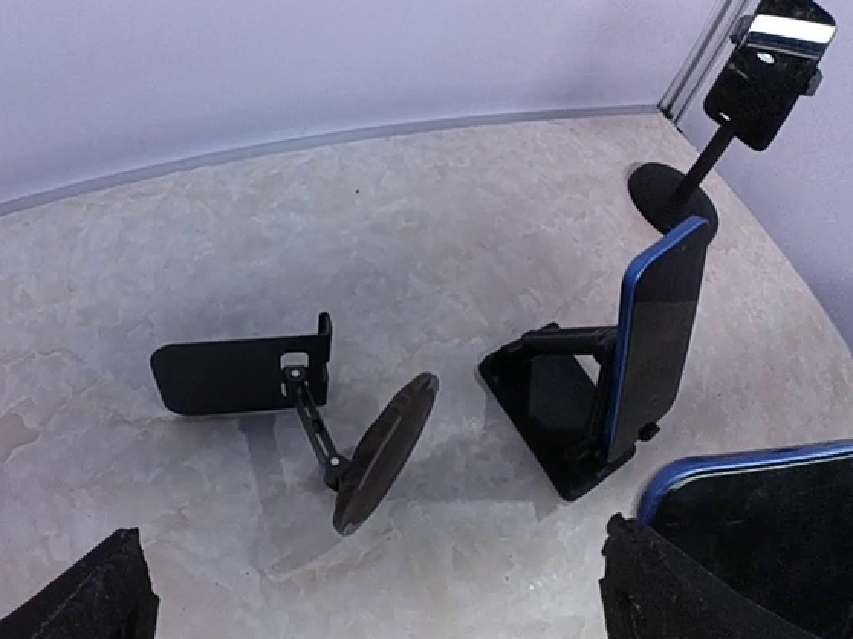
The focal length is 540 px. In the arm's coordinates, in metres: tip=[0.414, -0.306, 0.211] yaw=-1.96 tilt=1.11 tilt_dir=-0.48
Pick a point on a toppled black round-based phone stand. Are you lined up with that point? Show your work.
Toppled black round-based phone stand: at (294, 387)
Spot straight below the gripper: (310, 614)
Error right in the picture ≈ -0.015 m
Error up in the picture ≈ 0.115 m
Picture right, in the arm's axes = (cos(yaw), sin(yaw)) = (cos(-1.96), sin(-1.96)) = (-0.379, -0.925)
Picture up, in the arm's axes = (-sin(yaw), cos(yaw)) = (0.925, -0.379)
Move = error right * picture right + error up * picture up = -0.015 * (-0.379, -0.925) + 0.115 * (0.925, -0.379) = (0.112, -0.030) m
Goal = tip + move = (0.414, -0.306) + (0.112, -0.030) = (0.526, -0.336) m
Length of the move = sqrt(0.112^2 + (-0.030)^2) = 0.116 m
Lined up (within 0.02 m)? 0.116 >= 0.02, so no
